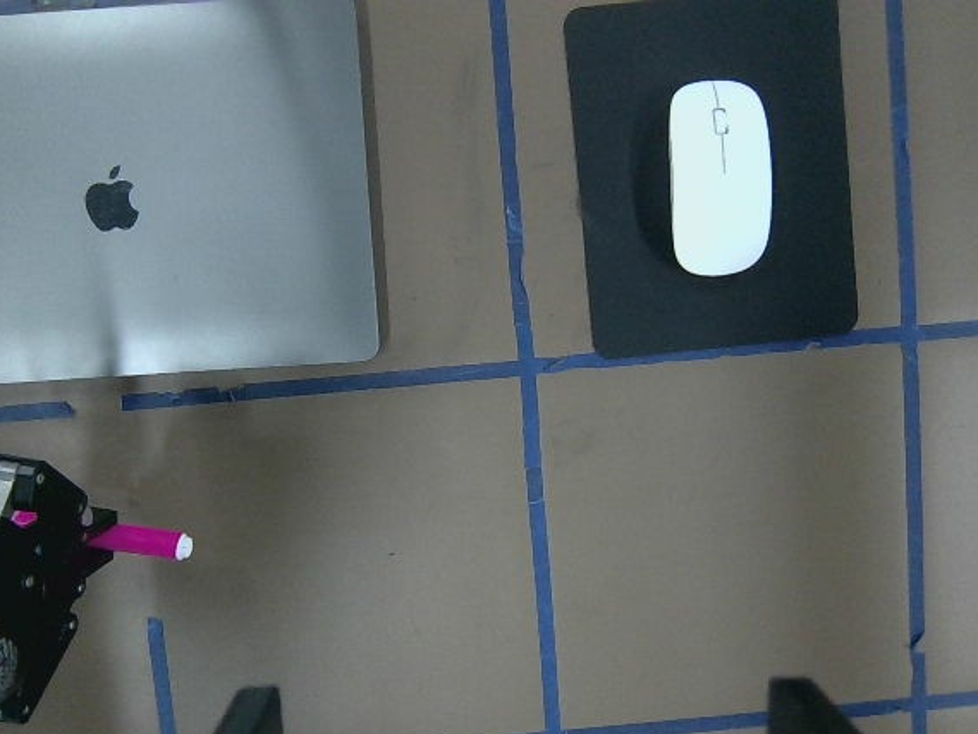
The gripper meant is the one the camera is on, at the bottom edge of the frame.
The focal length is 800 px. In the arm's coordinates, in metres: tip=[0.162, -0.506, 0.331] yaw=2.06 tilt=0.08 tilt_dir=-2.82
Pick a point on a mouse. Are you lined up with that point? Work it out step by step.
Mouse: at (719, 133)
Going straight down, the gripper lands at: (474, 489)
Offset right in the image ≈ 0.145 m
Offset up in the image ≈ 0.206 m
Image right, in the arm's axes = (cos(yaw), sin(yaw)) = (cos(2.06), sin(2.06)) = (-0.470, 0.883)
Image up, in the arm's axes = (-sin(yaw), cos(yaw)) = (-0.883, -0.470)
Move = offset right × image right + offset up × image up = 0.145 × (-0.470, 0.883) + 0.206 × (-0.883, -0.470) = (-0.250, 0.031) m
Target = tip + move = (0.162, -0.506) + (-0.250, 0.031) = (-0.088, -0.475) m
Length of the move = √((-0.250)² + 0.031²) = 0.252 m
Lined up (within 0.02 m)? 0.252 ≥ 0.02, so no
